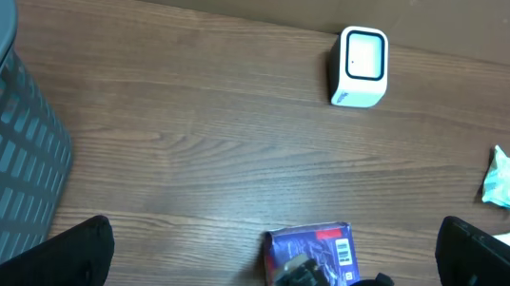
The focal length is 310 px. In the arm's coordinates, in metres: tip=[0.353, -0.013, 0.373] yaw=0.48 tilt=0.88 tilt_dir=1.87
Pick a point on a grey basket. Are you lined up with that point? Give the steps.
Grey basket: pixel (17, 142)
Where the gripper would land if lowered vertically: (209, 250)
Error right in the picture ≈ -0.192 m
Error up in the picture ≈ 0.088 m
Picture right, in the arm's axes = (cos(yaw), sin(yaw)) = (cos(0.48), sin(0.48)) = (0.887, 0.462)
Picture up, in the arm's axes = (-sin(yaw), cos(yaw)) = (-0.462, 0.887)
Move = error right · picture right + error up · picture up = -0.192 · (0.887, 0.462) + 0.088 · (-0.462, 0.887) = (-0.211, -0.011) m
Goal = tip + move = (0.353, -0.013) + (-0.211, -0.011) = (0.142, -0.024) m
Distance to move = √((-0.211)² + (-0.011)²) = 0.211 m
Lined up (within 0.02 m)? 0.211 ≥ 0.02, so no
